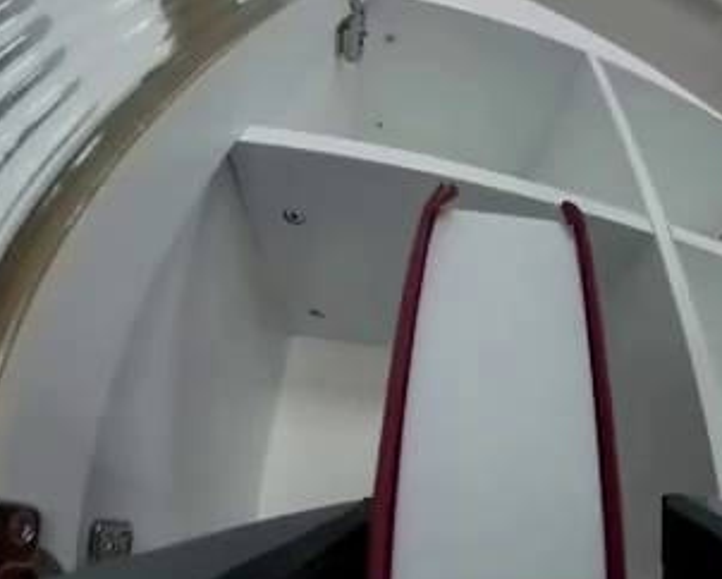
How far into the scene is point column 658, row 295, counting from the camera? Roughly 0.168m.
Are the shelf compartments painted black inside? No, they are white.
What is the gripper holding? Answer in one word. Book
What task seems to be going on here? Putting a book on a shelf.
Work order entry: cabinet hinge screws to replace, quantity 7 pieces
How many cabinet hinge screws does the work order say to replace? The work order says to replace 7 pieces.
